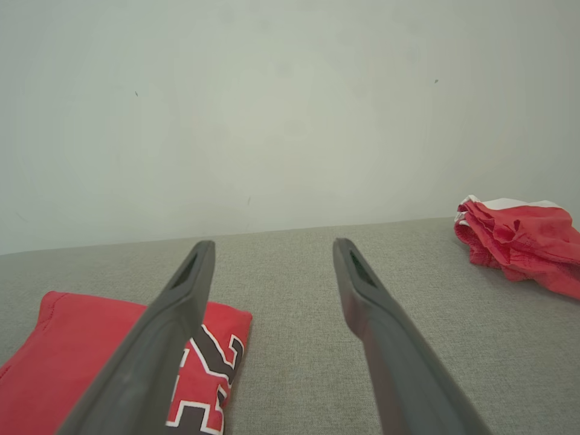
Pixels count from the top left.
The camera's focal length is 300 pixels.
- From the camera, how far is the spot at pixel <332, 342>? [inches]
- Roughly 10.0 in.
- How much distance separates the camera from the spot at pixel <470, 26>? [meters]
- Estimated at 0.538 m.
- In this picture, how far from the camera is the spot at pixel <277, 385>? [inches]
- It's roughly 8.7 in from the lens.
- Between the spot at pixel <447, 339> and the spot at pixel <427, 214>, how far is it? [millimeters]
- 457 mm
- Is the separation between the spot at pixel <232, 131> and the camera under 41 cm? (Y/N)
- N
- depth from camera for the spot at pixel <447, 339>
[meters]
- Its depth is about 0.248 m.
